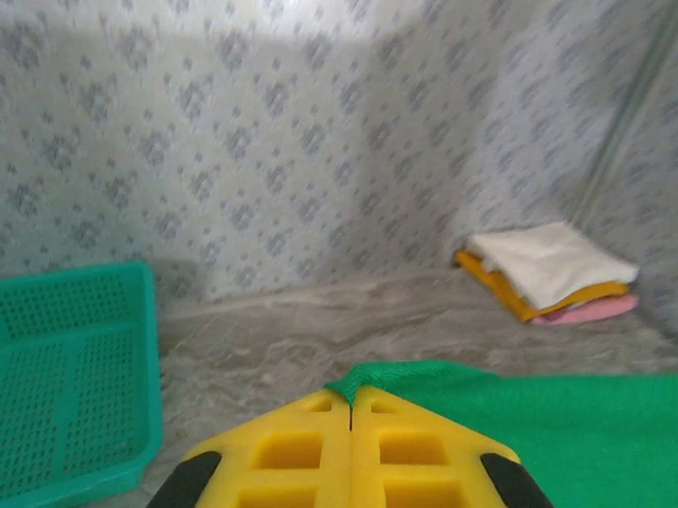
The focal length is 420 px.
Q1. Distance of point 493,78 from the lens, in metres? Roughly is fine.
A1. 0.70m

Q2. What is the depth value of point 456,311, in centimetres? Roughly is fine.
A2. 80cm

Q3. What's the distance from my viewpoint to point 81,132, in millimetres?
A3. 534mm

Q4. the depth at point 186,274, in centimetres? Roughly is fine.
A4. 72cm

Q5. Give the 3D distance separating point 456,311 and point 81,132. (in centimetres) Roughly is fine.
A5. 67cm

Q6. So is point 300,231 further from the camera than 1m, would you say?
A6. no

